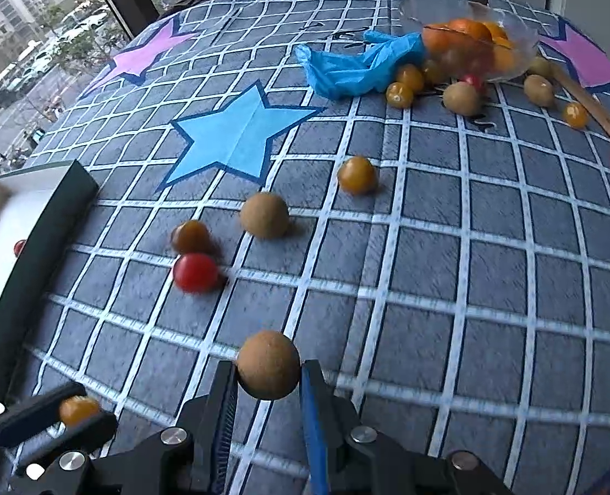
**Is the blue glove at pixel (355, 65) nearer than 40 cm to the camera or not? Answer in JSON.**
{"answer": true}

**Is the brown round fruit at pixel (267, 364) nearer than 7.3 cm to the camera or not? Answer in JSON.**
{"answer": false}

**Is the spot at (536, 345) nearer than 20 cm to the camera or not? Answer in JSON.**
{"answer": true}

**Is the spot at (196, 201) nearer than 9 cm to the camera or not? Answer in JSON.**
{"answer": false}

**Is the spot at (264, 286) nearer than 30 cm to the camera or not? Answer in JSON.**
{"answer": true}

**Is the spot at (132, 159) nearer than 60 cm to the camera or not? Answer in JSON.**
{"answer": true}

